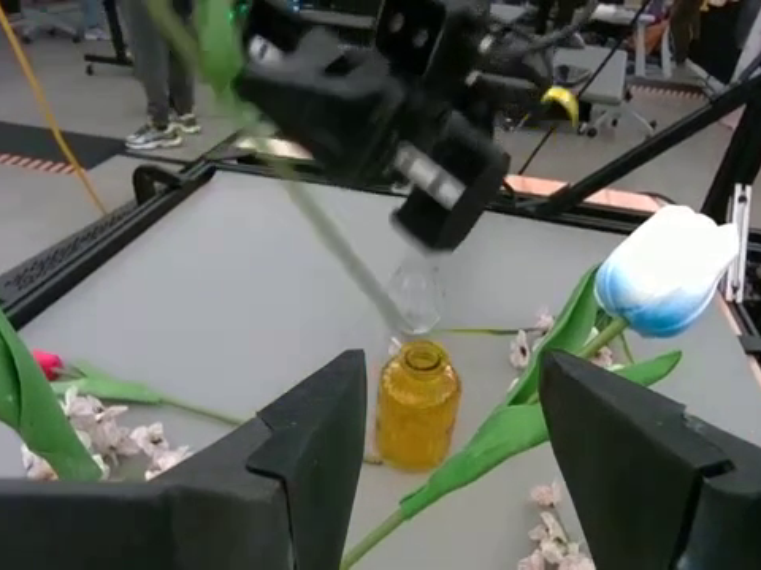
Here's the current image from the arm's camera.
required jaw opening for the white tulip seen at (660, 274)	0.032 meters
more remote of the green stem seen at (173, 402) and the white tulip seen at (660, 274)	the green stem
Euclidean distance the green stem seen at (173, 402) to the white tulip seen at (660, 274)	0.394 meters
